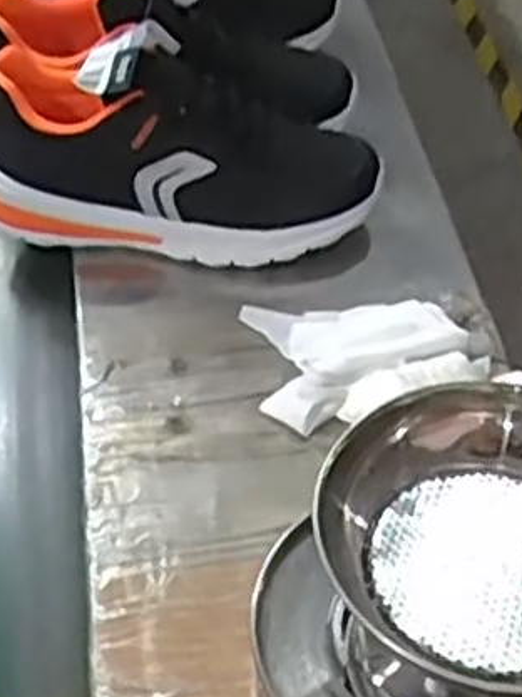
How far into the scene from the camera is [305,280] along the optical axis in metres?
0.75

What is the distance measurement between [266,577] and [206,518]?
16.4cm

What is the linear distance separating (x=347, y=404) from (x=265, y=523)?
0.279ft

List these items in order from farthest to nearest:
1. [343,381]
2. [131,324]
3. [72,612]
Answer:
[131,324]
[343,381]
[72,612]

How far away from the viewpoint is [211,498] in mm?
607

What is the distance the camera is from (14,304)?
29.64 inches

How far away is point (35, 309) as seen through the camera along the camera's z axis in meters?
0.74

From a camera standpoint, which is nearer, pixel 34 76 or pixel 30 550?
pixel 30 550

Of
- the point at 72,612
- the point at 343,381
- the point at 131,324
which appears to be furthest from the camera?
the point at 131,324

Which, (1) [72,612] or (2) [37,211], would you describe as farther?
(2) [37,211]

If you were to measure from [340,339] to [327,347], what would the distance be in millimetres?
14

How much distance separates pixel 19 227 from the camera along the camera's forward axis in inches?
29.71

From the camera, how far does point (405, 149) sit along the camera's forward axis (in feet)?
2.73

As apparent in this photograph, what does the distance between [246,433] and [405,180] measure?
27.6 centimetres

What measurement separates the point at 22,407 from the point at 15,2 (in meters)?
0.31

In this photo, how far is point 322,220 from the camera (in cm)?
73.1

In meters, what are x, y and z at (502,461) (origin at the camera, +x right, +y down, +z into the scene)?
(0.090, 0.042, 0.396)

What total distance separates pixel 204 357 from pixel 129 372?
4.8 centimetres

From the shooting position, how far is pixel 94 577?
0.57 metres

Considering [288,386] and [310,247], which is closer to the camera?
[288,386]

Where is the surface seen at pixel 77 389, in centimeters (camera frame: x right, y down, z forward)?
(-11.3, 2.6, 67.2)

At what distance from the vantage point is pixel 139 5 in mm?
759

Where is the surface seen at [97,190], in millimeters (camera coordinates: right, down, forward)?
(-107, -103, 724)
